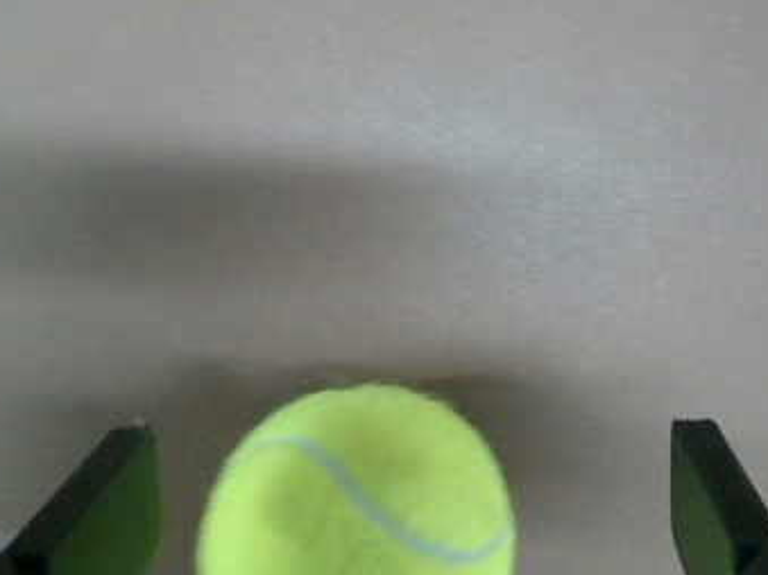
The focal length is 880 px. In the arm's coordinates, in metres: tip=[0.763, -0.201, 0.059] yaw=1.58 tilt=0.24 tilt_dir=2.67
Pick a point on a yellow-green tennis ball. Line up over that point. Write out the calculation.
Yellow-green tennis ball: at (359, 533)
Spot straight below the gripper: (416, 467)
Offset right in the picture ≈ -0.011 m
Offset up in the picture ≈ -0.010 m
Picture right, in the arm's axes = (cos(yaw), sin(yaw)) = (cos(1.58), sin(1.58)) = (-0.009, 1.000)
Picture up, in the arm's axes = (-sin(yaw), cos(yaw)) = (-1.000, -0.009)
Move = offset right * picture right + offset up * picture up = -0.011 * (-0.009, 1.000) + (-0.010) * (-1.000, -0.009) = (0.010, -0.011) m
New position = tip + move = (0.763, -0.201) + (0.010, -0.011) = (0.773, -0.212) m
Distance to move = sqrt(0.010^2 + (-0.011)^2) = 0.015 m
Lined up before moving (within 0.02 m)? 0.015 < 0.02, so yes
